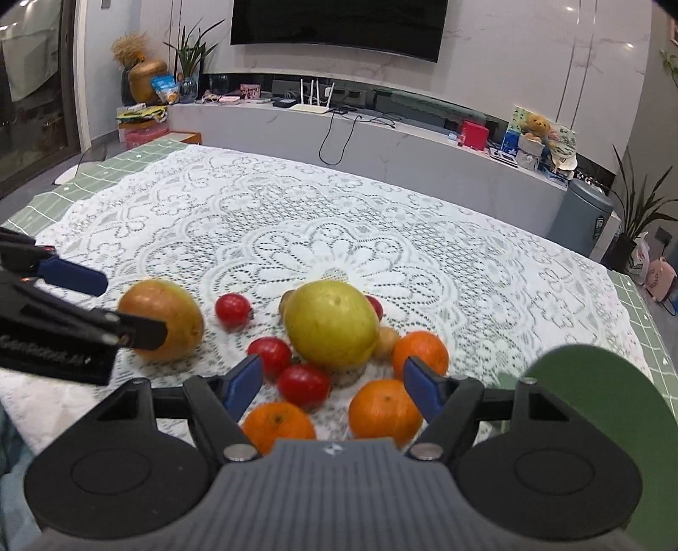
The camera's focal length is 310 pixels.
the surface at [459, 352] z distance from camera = 0.26 m
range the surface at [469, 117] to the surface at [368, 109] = 0.57 m
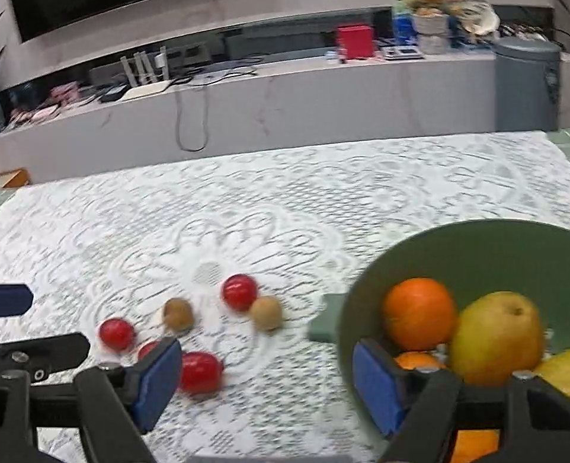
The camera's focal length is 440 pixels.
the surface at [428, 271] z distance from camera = 0.28 m
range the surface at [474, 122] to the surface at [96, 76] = 1.66 m
